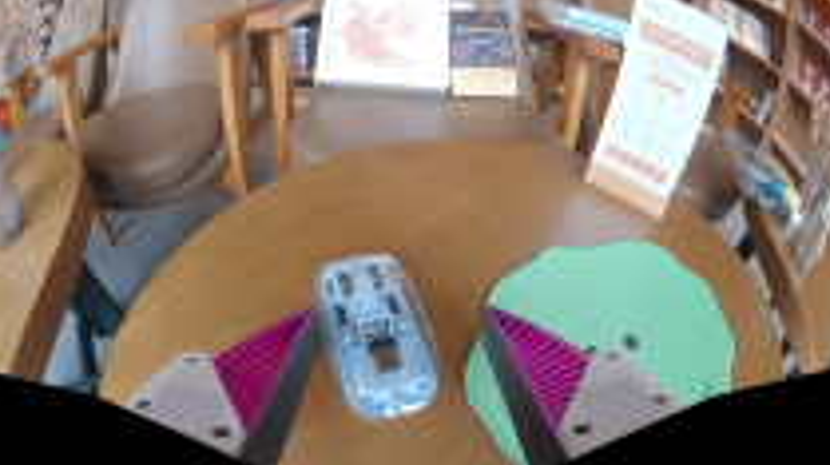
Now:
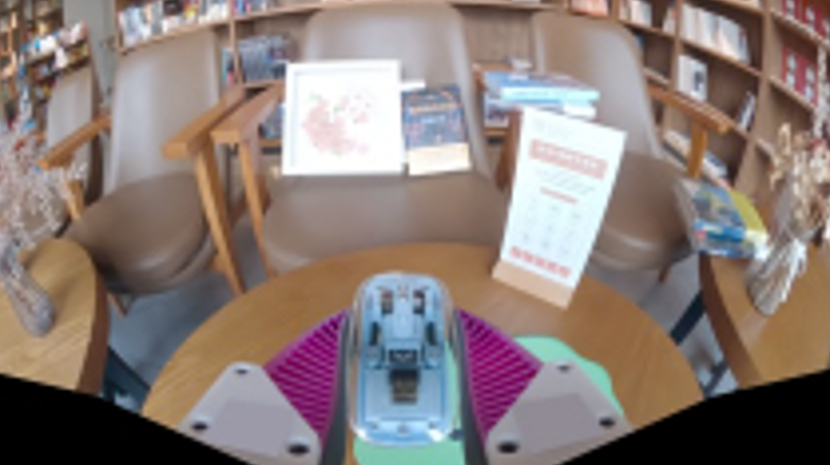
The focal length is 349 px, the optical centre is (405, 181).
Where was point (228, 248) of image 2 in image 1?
[242, 158]
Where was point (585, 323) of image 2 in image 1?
[680, 236]
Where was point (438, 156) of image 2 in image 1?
[484, 79]
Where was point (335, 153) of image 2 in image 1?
[374, 63]
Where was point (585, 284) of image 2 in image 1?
[675, 199]
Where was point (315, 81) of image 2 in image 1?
out of view
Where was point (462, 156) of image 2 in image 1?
[509, 82]
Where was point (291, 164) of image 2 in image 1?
[326, 69]
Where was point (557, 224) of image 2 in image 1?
[661, 117]
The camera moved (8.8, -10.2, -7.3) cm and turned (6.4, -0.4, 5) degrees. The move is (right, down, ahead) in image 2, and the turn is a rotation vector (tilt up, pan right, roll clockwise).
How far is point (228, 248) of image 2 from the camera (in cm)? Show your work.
Match in image 1: (242, 158)
Lens distortion: too large to triangulate
Estimated depth ≈ 75.2 cm
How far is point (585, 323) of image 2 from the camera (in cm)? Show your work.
Match in image 1: (680, 236)
Lens distortion: too large to triangulate
Estimated depth ≈ 34.1 cm
